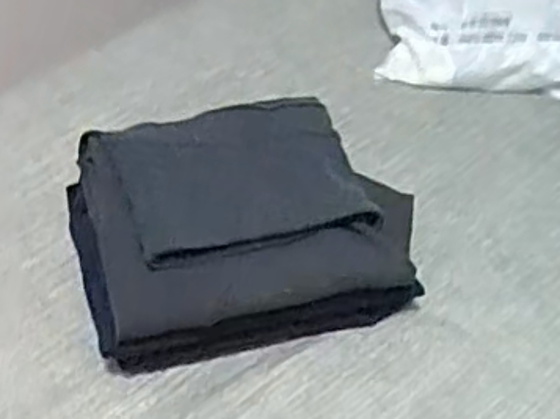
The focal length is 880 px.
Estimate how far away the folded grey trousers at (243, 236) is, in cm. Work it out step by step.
Edge pixels: (79, 263), (412, 198)
Physical size: about 23.6 cm
Apparent size = sqrt((412 - 79)^2 + (263 - 198)^2) = 339 px
Depth = focal length * physical size / apparent size = 880 * 23.6 / 339 = 61.3 cm
